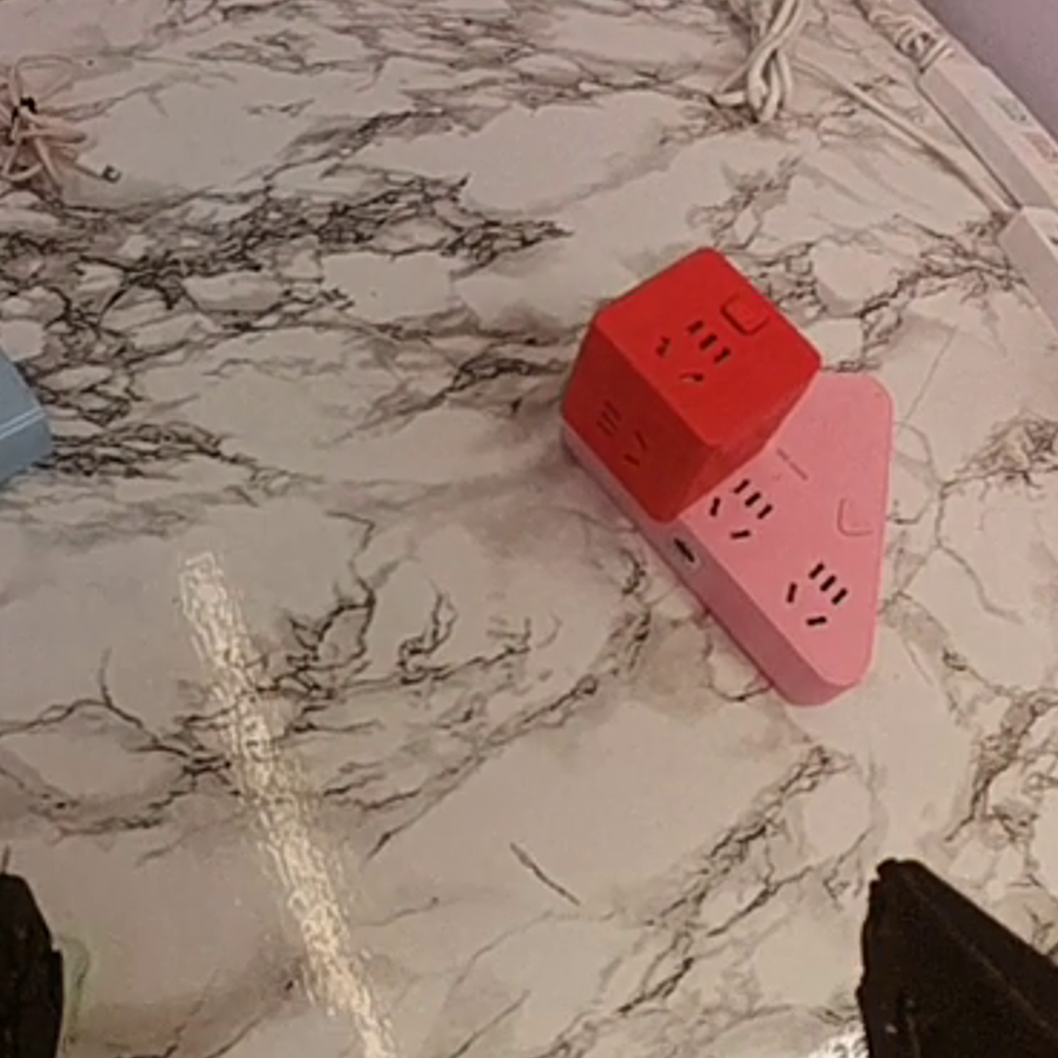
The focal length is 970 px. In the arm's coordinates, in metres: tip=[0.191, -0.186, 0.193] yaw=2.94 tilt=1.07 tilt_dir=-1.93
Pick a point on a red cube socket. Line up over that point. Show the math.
Red cube socket: at (695, 371)
Where the gripper would land: (290, 998)
Error right in the picture ≈ 0.106 m
Error up in the picture ≈ 0.176 m
Picture right, in the arm's axes = (cos(yaw), sin(yaw)) = (cos(2.94), sin(2.94)) = (-0.980, 0.200)
Picture up, in the arm's axes = (-sin(yaw), cos(yaw)) = (-0.200, -0.980)
Move = error right · picture right + error up · picture up = 0.106 · (-0.980, 0.200) + 0.176 · (-0.200, -0.980) = (-0.139, -0.151) m
Target = tip + move = (0.191, -0.186) + (-0.139, -0.151) = (0.052, -0.337) m
Length of the move = √((-0.139)² + (-0.151)²) = 0.205 m
Already lined up (within 0.02 m)? 0.205 ≥ 0.02, so no
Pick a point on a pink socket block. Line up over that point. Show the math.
Pink socket block: at (778, 546)
Where the gripper would land: (290, 998)
Error right in the picture ≈ 0.161 m
Error up in the picture ≈ 0.149 m
Picture right, in the arm's axes = (cos(yaw), sin(yaw)) = (cos(2.94), sin(2.94)) = (-0.980, 0.200)
Picture up, in the arm's axes = (-sin(yaw), cos(yaw)) = (-0.200, -0.980)
Move = error right · picture right + error up · picture up = 0.161 · (-0.980, 0.200) + 0.149 · (-0.200, -0.980) = (-0.188, -0.114) m
Target = tip + move = (0.191, -0.186) + (-0.188, -0.114) = (0.003, -0.300) m
Length of the move = √((-0.188)² + (-0.114)²) = 0.220 m
Already lined up (within 0.02 m)? 0.220 ≥ 0.02, so no
